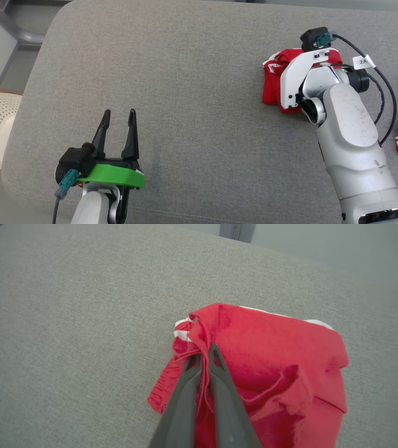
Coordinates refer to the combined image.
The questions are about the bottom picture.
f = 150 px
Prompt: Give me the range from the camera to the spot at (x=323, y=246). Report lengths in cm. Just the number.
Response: 44.0

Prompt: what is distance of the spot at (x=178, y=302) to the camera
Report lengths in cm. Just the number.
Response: 19.9

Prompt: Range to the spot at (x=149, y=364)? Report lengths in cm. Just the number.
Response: 17.3

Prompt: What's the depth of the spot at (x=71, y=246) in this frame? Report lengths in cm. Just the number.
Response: 24.6

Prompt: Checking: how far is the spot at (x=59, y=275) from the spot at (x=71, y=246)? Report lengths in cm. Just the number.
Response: 6.3

